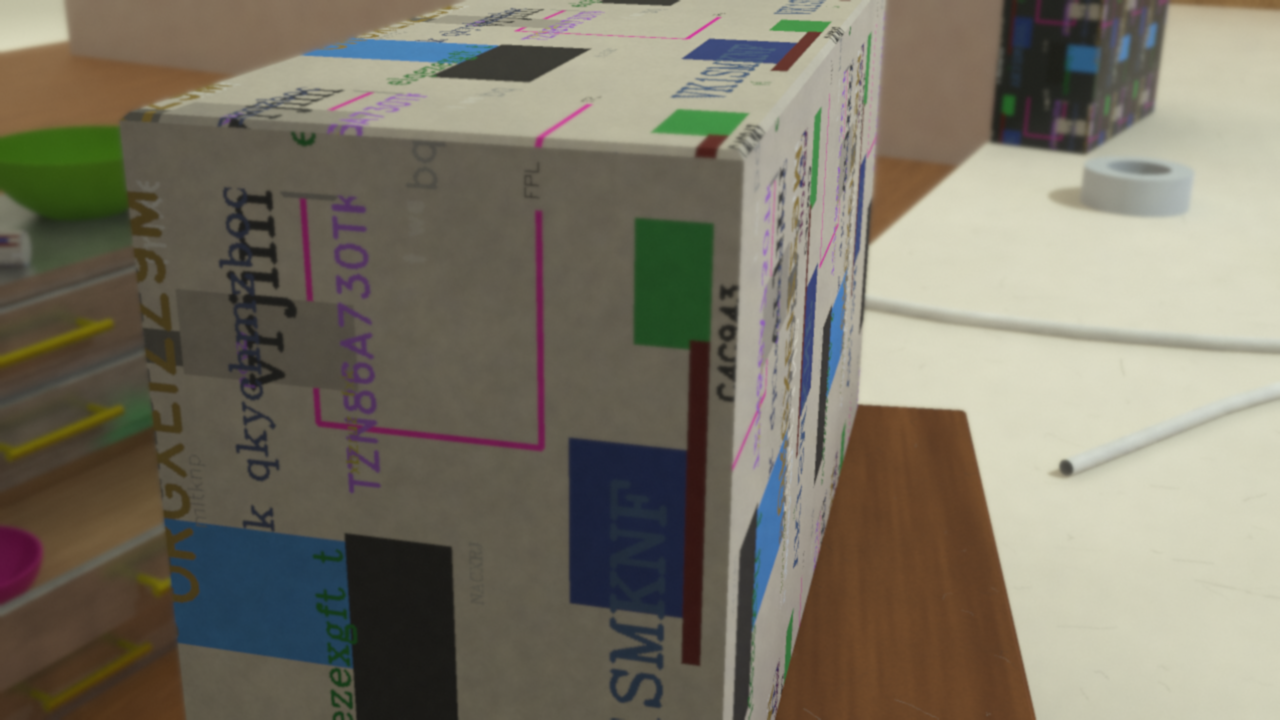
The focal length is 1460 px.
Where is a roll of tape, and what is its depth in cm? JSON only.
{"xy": [1137, 186], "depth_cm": 72.5}
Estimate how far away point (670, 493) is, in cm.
15.1
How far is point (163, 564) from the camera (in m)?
1.29
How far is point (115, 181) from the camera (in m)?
1.47
